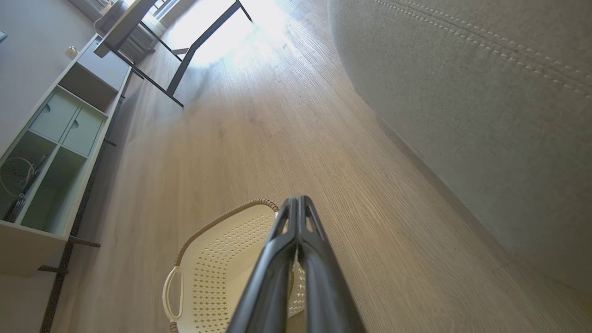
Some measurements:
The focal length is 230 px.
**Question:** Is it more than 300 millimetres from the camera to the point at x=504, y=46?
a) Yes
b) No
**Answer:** b) No

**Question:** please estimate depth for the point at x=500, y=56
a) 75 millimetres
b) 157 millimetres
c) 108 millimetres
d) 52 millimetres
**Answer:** b) 157 millimetres

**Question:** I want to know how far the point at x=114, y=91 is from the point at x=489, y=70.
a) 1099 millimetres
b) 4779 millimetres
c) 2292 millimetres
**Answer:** c) 2292 millimetres

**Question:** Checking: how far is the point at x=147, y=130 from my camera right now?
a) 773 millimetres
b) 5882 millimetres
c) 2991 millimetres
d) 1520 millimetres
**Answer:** d) 1520 millimetres

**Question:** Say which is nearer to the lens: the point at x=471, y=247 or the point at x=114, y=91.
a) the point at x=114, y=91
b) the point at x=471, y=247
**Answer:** b) the point at x=471, y=247

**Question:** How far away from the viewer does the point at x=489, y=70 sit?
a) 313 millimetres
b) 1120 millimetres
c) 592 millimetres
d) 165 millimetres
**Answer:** d) 165 millimetres

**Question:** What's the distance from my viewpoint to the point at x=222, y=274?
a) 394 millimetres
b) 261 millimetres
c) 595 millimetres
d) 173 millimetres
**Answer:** c) 595 millimetres

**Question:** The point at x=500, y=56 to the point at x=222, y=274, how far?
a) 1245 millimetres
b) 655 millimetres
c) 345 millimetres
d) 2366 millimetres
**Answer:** b) 655 millimetres

